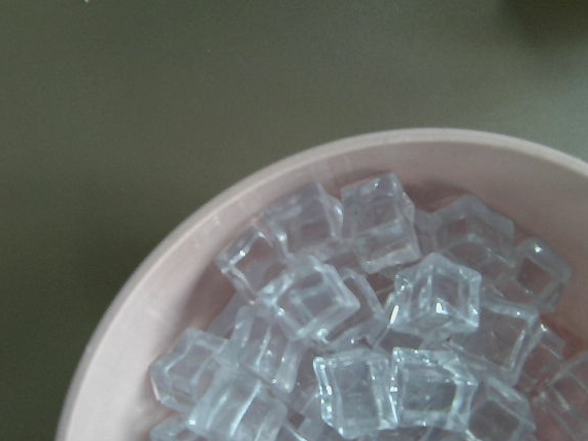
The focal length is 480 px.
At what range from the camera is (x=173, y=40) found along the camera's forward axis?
21.4 centimetres

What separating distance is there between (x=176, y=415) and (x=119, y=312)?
2.65 inches

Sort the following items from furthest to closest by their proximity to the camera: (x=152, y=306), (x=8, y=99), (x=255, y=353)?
(x=8, y=99)
(x=255, y=353)
(x=152, y=306)

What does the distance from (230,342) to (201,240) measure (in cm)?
4.8

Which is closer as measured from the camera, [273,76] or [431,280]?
[431,280]

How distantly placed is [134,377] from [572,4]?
0.822ft

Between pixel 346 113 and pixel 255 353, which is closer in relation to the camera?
pixel 255 353

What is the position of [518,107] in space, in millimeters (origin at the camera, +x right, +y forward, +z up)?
(106, 226, 53)

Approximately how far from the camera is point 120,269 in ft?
0.70

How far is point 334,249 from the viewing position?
0.523ft

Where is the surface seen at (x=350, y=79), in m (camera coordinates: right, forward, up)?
(0.026, 0.220, 0.065)

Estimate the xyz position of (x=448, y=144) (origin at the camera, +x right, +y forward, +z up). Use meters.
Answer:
(0.041, 0.128, 0.020)

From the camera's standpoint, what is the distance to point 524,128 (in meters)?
0.23

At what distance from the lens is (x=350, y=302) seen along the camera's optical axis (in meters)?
0.17

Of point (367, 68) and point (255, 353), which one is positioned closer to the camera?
point (255, 353)

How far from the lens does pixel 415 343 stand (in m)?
0.17

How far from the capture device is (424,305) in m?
0.17

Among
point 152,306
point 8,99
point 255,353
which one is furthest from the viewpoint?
point 8,99

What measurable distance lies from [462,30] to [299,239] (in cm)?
13.9

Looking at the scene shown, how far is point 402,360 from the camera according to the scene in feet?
0.56

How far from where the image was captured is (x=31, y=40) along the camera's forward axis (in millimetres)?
209

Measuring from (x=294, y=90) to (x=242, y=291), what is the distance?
0.10 meters

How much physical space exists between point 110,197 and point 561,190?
176 millimetres
